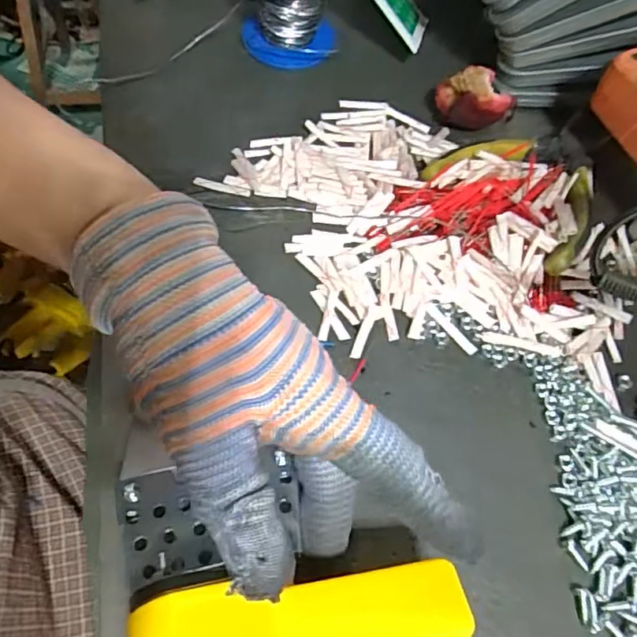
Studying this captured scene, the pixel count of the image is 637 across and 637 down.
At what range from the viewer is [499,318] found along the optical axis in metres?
0.283

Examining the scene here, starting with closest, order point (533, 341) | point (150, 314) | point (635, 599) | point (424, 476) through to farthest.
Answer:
1. point (150, 314)
2. point (424, 476)
3. point (635, 599)
4. point (533, 341)

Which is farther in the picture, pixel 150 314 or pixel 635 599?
pixel 635 599

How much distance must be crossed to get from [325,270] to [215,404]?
14.5 cm

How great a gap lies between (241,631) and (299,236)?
193mm

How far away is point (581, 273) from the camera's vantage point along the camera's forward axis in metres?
0.303

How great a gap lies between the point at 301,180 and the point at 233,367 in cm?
18.1

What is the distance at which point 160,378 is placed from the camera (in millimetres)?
159

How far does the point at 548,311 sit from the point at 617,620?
0.143m

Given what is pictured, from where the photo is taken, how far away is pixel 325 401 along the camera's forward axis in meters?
0.174

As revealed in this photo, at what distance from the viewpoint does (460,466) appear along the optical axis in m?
0.252

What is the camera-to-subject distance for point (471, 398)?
26.9cm

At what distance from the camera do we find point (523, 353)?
27.7cm

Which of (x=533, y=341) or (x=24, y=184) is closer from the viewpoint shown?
(x=24, y=184)

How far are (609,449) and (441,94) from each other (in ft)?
0.764

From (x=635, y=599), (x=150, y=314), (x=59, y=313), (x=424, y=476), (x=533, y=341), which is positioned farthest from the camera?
(x=59, y=313)

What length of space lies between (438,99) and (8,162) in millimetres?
264

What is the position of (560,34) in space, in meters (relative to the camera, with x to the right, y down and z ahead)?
(0.145, -0.171, 0.326)

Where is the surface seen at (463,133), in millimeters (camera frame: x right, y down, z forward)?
(95, -120, 354)

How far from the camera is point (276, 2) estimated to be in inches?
13.72

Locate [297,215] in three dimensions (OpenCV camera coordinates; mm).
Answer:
(-12, -58, 309)

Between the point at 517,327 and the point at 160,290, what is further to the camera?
the point at 517,327

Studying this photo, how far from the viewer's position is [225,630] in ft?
0.554
